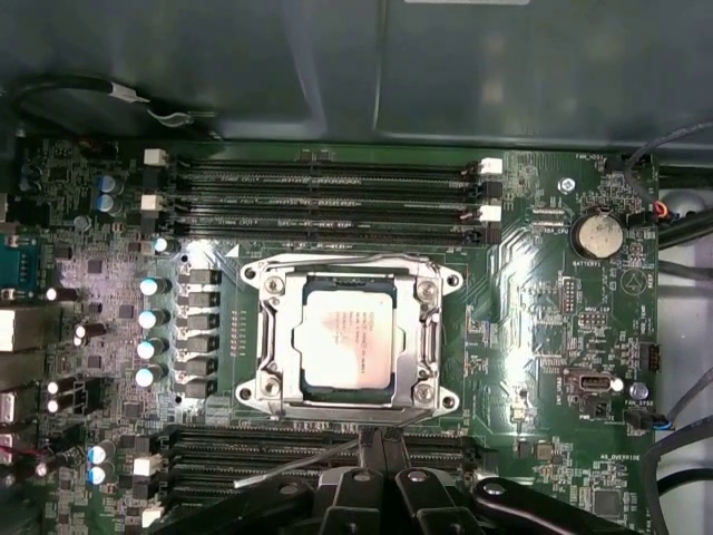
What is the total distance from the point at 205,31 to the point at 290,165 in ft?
0.274

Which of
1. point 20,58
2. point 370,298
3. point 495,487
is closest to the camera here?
point 495,487

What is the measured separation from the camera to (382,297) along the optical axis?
0.200 metres

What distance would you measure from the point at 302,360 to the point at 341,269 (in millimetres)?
46

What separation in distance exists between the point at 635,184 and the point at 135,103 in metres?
0.215

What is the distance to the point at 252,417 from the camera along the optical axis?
207mm

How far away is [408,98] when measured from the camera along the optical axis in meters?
0.166

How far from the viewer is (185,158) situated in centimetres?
20.8

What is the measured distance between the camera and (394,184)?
8.20 inches

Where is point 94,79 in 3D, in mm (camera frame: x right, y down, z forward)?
(-95, -71, 159)

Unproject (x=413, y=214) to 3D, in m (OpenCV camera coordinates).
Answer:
(0.027, -0.028, 0.206)

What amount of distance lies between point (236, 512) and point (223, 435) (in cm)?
12.4

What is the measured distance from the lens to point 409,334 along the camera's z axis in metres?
0.200

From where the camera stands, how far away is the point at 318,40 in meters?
0.129

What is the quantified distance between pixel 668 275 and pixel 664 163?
0.057m

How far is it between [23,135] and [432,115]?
19.2 cm

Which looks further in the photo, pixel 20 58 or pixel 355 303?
pixel 355 303

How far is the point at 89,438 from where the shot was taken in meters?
0.209

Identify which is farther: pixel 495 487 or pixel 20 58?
pixel 20 58

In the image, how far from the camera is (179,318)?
0.685 ft

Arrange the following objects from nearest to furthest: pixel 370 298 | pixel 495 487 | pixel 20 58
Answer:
1. pixel 495 487
2. pixel 20 58
3. pixel 370 298

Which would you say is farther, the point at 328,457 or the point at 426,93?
the point at 328,457

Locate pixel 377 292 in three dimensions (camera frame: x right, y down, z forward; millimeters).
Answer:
(10, 9, 202)
